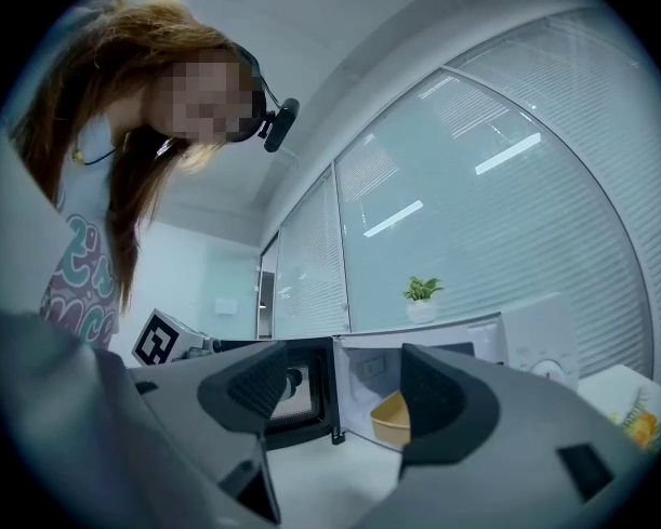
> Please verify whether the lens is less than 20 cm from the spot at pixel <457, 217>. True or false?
false
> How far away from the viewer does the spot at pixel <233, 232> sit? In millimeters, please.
2542 mm
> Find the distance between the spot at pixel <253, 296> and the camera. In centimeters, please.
236.4 cm
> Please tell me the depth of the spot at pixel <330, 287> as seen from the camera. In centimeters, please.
94.3 cm
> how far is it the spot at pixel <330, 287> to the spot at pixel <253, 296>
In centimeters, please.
188.2 cm
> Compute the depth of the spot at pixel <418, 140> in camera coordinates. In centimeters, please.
62.3 cm
